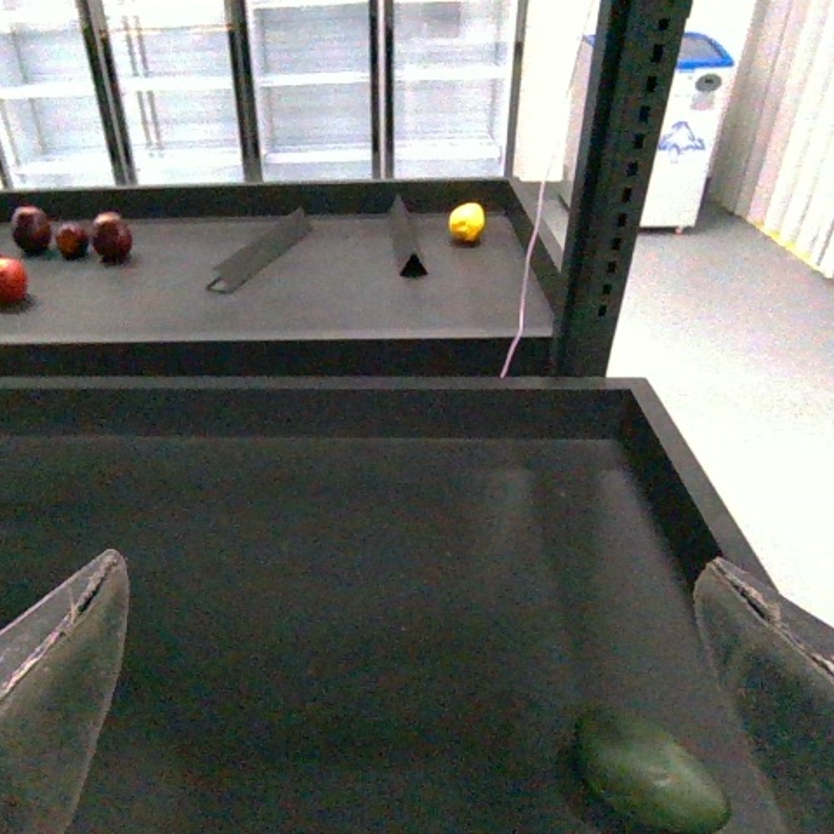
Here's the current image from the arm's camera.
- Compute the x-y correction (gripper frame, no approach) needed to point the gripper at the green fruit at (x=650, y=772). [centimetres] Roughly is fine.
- Shift 18 cm to the right and 33 cm down.
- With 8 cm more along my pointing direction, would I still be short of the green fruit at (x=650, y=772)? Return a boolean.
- true
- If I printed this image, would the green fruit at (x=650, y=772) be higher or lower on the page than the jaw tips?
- In the image, the green fruit at (x=650, y=772) appears lower than the jaw tips.
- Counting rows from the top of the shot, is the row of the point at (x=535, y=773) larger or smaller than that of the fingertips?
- The row number is larger for the point at (x=535, y=773).
